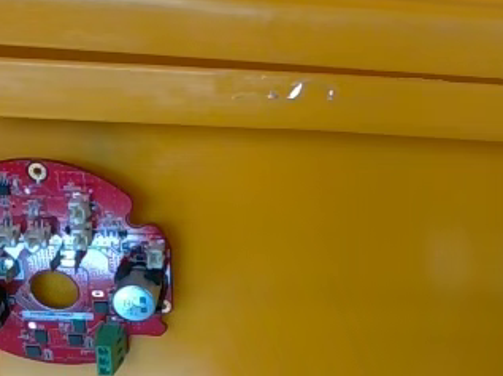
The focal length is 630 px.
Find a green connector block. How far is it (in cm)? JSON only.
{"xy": [110, 346], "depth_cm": 23.9}
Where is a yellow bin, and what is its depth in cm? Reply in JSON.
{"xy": [399, 124], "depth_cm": 16.6}
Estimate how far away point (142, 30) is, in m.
0.155
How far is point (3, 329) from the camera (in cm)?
24.9
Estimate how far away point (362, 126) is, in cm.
16.6
